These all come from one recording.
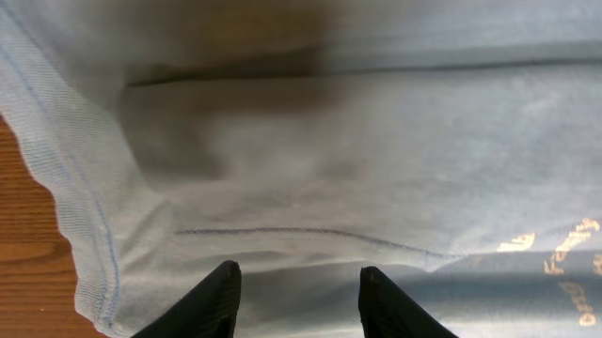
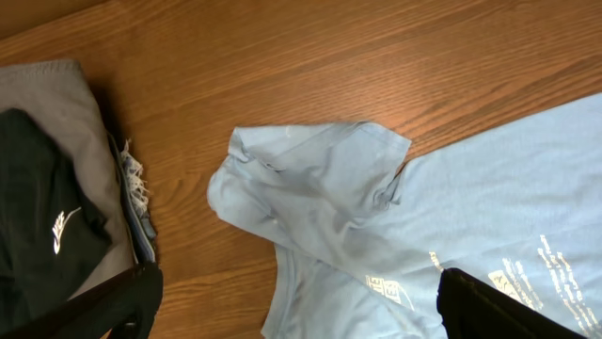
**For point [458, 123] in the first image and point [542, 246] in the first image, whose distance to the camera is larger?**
point [542, 246] in the first image

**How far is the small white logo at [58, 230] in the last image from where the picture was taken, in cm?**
roughly 28 cm

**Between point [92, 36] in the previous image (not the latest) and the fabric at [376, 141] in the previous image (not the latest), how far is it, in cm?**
roughly 10 cm

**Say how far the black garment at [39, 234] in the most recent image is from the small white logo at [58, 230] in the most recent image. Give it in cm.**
roughly 2 cm

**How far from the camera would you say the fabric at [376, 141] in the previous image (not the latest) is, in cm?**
roughly 11 cm

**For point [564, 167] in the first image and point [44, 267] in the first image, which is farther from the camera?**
point [44, 267] in the first image

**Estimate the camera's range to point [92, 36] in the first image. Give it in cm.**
roughly 10 cm

